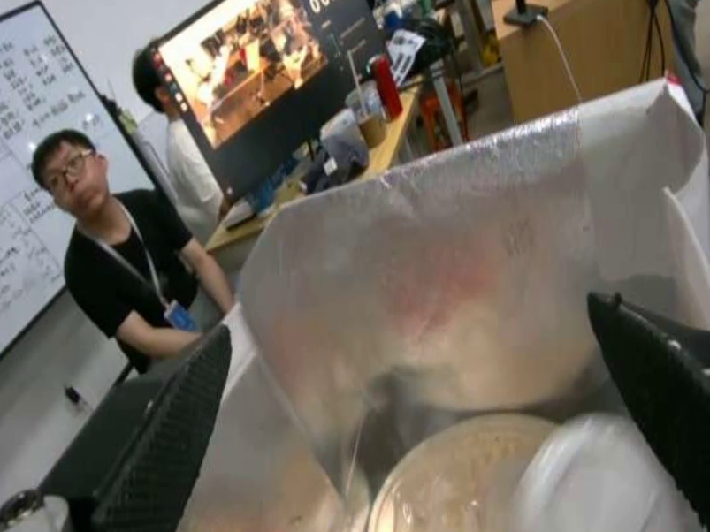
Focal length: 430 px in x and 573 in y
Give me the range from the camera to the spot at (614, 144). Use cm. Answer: 25.7 centimeters.
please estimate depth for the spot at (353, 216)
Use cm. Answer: 35.5 centimeters.
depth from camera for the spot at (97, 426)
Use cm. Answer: 8.3 centimeters.
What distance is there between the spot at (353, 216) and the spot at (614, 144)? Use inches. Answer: 7.4 inches.
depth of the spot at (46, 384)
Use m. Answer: 2.138 meters.
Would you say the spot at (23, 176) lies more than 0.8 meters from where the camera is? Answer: Yep.
